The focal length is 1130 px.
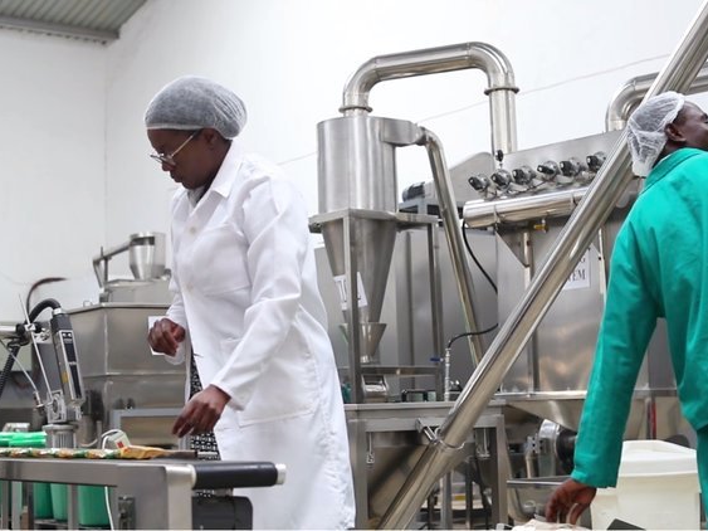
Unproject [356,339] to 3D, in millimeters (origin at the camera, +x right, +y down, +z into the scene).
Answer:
(8, 247, 3783)

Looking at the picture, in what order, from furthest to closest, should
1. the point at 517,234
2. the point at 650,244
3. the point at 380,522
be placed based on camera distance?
the point at 517,234, the point at 380,522, the point at 650,244

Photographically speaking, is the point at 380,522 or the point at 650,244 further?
the point at 380,522

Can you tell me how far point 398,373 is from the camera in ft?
12.9

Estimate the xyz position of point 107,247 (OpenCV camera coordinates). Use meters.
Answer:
(-1.98, -0.15, 9.00)

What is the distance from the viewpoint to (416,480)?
10.4 feet

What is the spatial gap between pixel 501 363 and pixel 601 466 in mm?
886

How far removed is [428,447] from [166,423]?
4.71ft

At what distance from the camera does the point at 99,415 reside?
14.2ft

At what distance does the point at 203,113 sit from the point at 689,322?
3.44ft

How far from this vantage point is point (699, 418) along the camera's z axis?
6.40 ft

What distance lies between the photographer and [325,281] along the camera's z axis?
4.51 meters

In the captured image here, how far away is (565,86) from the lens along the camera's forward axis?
5.08 meters

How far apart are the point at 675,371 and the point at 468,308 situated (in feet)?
6.81

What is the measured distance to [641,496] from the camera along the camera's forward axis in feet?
9.16

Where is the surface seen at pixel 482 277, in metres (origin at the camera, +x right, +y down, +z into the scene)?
(0.52, 0.05, 4.59)

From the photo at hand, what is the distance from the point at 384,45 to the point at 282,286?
412 centimetres

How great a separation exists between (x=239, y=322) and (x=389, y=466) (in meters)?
1.11

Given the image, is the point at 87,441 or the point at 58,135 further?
the point at 58,135

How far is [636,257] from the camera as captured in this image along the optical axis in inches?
82.6

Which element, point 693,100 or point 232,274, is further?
point 693,100

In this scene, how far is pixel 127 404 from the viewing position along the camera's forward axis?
4.34 m

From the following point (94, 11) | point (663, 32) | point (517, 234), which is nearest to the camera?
point (517, 234)
